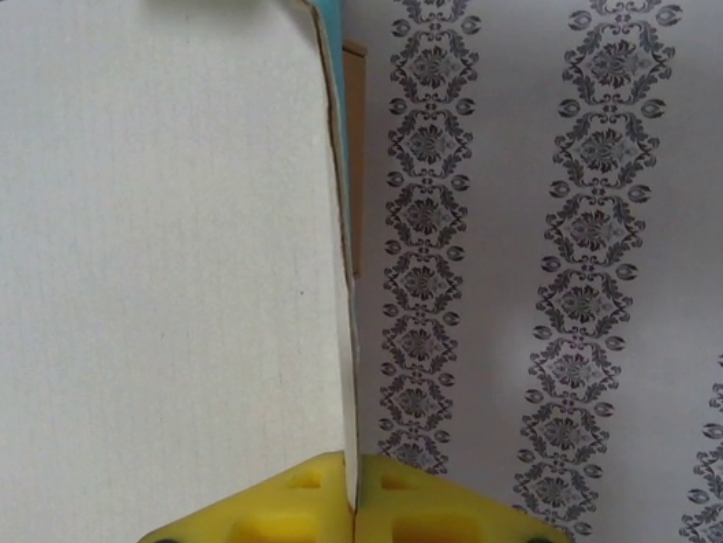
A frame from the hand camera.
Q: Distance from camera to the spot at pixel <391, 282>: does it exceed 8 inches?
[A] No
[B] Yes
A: B
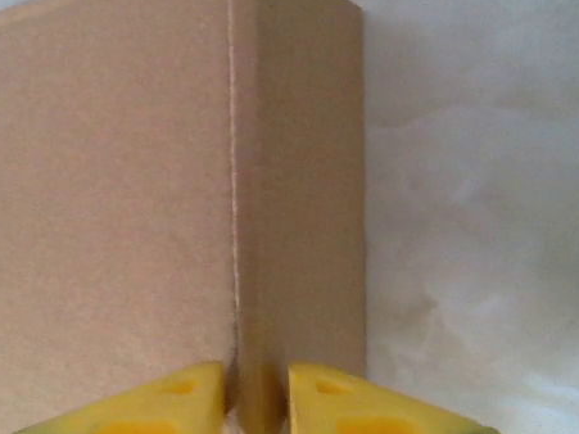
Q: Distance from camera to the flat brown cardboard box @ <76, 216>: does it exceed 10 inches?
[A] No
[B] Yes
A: A
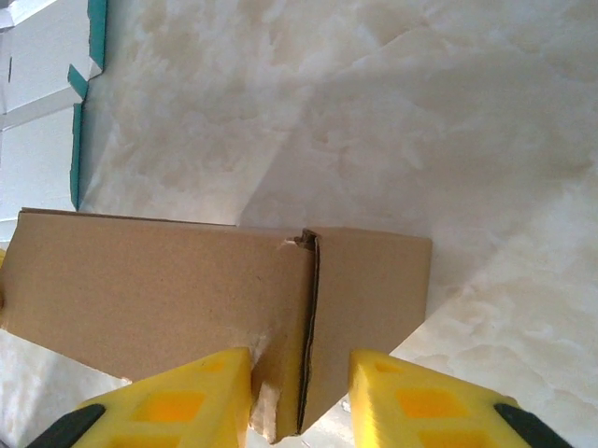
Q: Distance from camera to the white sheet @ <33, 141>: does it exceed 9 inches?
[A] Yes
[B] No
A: A
